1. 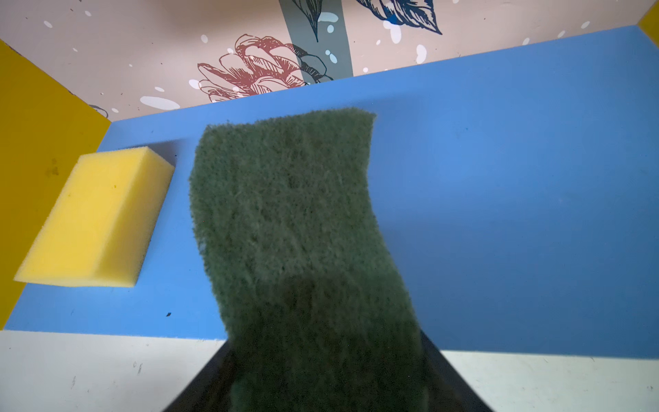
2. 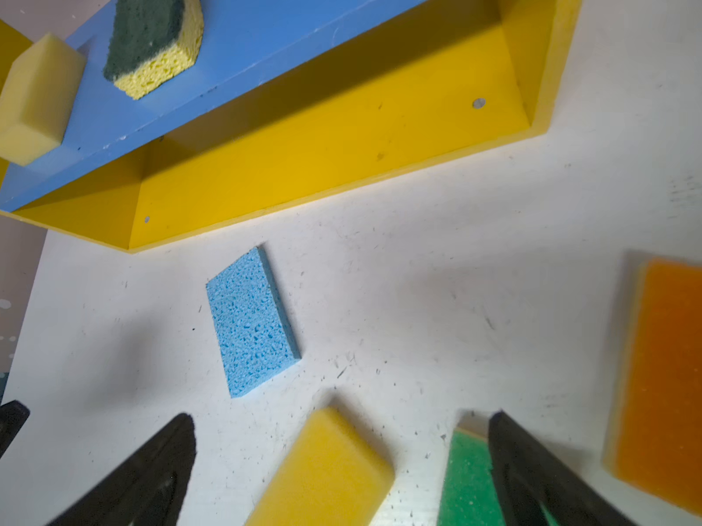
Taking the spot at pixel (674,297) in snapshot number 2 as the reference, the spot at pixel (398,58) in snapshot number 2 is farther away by 12.9cm.
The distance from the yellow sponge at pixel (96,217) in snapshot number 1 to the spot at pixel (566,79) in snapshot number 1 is 35.0cm.
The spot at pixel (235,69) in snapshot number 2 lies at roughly 17.4cm from the camera.
